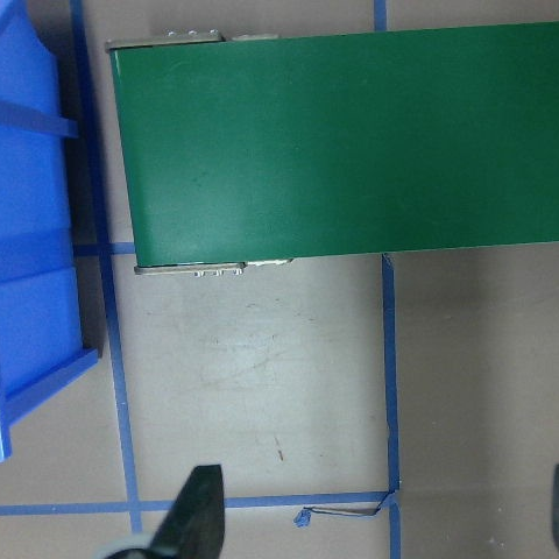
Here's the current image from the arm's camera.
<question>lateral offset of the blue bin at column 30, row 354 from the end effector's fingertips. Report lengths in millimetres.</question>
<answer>left: 245 millimetres</answer>
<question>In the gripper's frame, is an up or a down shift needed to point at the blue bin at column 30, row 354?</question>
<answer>down</answer>
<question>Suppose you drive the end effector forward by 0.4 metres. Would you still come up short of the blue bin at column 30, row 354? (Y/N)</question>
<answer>N</answer>
